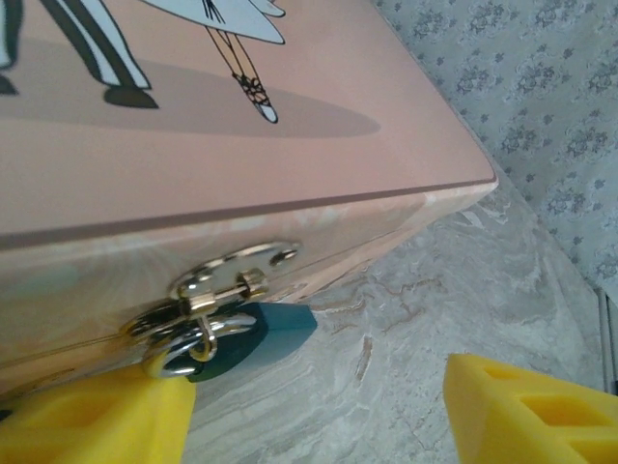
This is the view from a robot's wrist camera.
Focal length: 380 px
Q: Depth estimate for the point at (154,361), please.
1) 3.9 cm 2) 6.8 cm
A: 2
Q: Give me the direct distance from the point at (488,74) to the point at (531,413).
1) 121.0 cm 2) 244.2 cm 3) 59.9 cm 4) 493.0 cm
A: 3
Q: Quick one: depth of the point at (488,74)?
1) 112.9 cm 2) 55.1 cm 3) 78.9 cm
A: 2
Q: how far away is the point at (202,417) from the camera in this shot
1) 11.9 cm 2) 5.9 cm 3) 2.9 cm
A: 1
